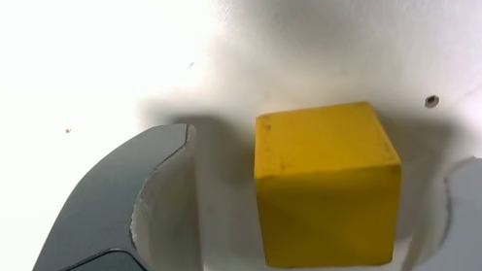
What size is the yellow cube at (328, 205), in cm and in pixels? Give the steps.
True size ≈ 5.5 cm
Opposite edges: (325, 106), (331, 267)
Apparent size = √((331 - 325)² + (267 - 106)²) = 161 px
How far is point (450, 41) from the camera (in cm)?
11.9
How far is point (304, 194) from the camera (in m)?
0.109
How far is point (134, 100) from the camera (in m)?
0.148
